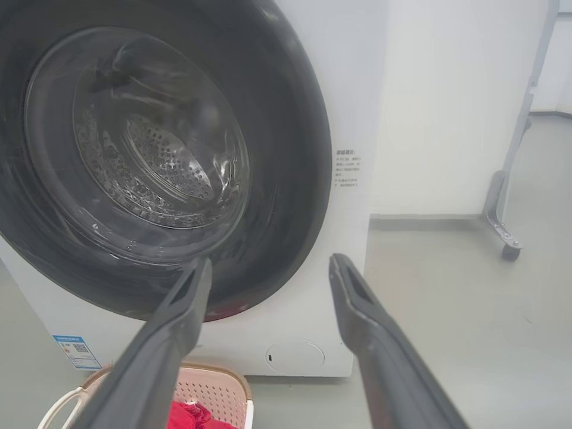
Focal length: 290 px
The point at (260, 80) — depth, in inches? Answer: 10.9 in
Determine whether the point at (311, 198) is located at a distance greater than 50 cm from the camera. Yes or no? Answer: no
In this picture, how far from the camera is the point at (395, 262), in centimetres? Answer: 87.2 cm
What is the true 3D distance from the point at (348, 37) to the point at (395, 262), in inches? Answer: 28.0 in
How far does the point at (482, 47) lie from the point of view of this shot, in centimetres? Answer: 74.1 cm
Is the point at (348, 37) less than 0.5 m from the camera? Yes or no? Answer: yes
